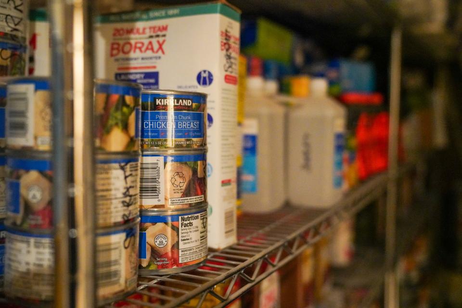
**Determine the length of the canned food stack at pixel (117, 187).**
20.7 cm.

**how long is the thing, the bottle label at pixel (249, 156)**
12.3 cm.

**In the real world, how long is the white plastic bottle at pixel (262, 150)?**
23.0 cm.

**Depth-wise, the bottle label at pixel (249, 156) or the kirkland chicken breast can at pixel (29, 114): which comes first?**
The kirkland chicken breast can.

**which is deeper the canned food stack at pixel (117, 187) or the white plastic bottle at pixel (262, 150)**
The white plastic bottle.

